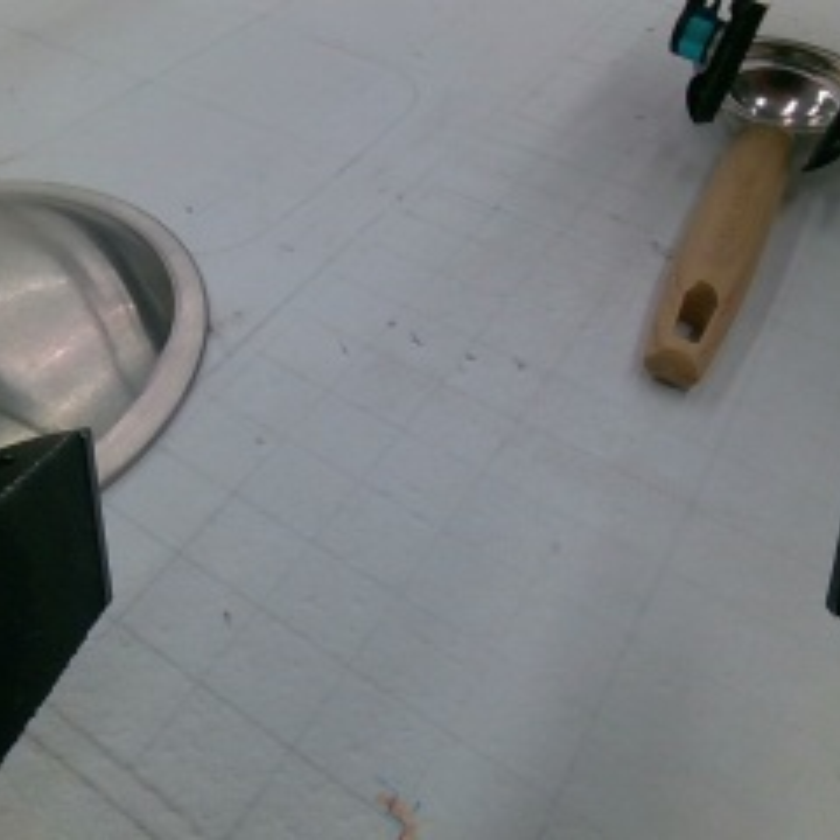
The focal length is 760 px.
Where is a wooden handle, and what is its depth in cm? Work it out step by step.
Location: (715, 264)
Opposite edges: (685, 240), (755, 270)
Span in pixels = sqrt((755 - 685)^2 + (270 - 240)^2) = 76 px
Real span: about 2.3 cm
Depth = focal length * real span / span in pixels = 760 * 2.3 / 76 = 23.0 cm
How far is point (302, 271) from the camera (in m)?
0.240
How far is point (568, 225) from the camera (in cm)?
26.3
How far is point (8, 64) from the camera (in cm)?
31.5
